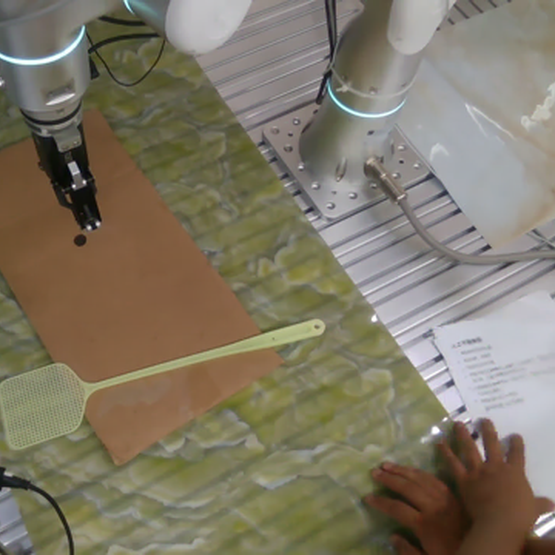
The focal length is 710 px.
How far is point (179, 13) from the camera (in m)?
0.616
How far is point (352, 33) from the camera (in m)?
1.003
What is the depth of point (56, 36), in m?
0.665
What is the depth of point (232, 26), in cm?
66.1
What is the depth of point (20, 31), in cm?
64.6
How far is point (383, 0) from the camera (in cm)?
90.6
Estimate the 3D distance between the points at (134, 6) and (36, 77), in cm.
12.2
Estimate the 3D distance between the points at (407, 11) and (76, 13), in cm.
44.7
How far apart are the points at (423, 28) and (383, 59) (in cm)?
6.7
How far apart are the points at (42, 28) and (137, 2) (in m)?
0.090
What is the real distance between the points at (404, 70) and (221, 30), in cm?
45.7
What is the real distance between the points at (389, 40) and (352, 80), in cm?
9.8
